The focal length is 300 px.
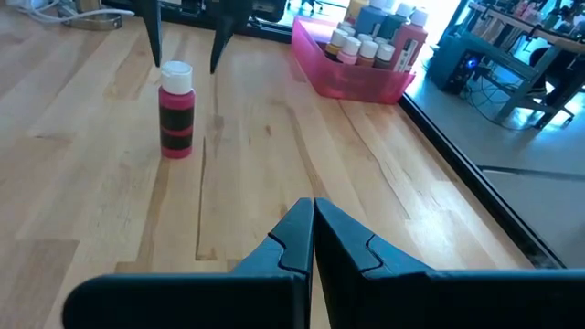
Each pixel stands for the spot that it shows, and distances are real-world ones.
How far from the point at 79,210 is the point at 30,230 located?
3.4 centimetres

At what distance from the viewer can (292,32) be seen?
2.339ft

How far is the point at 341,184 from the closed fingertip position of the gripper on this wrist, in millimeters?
253

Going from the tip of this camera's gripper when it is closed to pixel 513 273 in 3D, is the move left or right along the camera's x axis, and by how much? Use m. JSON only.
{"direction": "right", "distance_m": 0.017}

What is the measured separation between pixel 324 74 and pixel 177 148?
29.7 cm

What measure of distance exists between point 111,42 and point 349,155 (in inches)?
17.34

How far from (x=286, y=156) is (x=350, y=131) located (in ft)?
0.45

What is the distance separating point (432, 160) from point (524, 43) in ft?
11.90

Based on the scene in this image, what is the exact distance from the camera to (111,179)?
0.28m

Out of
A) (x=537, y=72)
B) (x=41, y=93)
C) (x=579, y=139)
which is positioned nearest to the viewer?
(x=41, y=93)

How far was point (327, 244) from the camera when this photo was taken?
0.08m

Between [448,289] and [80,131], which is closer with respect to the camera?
[448,289]

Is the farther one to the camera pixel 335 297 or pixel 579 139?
pixel 579 139

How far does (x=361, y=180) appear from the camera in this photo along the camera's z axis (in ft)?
1.22

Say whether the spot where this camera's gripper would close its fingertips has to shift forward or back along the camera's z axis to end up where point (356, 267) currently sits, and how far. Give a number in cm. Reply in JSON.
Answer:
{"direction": "back", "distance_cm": 4.8}

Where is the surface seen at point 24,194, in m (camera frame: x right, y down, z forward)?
(-0.225, 0.027, 0.249)

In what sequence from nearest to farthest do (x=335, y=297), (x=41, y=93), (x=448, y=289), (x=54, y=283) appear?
(x=448, y=289) → (x=335, y=297) → (x=54, y=283) → (x=41, y=93)

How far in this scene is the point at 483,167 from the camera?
2.21 meters

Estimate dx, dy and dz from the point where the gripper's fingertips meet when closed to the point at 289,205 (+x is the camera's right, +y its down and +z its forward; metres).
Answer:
(-0.012, 0.026, 0.203)

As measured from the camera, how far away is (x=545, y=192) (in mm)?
2139

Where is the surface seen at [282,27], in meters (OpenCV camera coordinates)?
(-0.018, -0.327, 0.722)

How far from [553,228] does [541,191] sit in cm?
41.8

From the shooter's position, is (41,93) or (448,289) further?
(41,93)

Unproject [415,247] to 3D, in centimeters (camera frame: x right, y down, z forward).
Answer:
(13.0, 8.8, 30.8)

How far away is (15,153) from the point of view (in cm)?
27.9

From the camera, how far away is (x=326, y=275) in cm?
8.7

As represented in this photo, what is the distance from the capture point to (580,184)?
2.35 metres
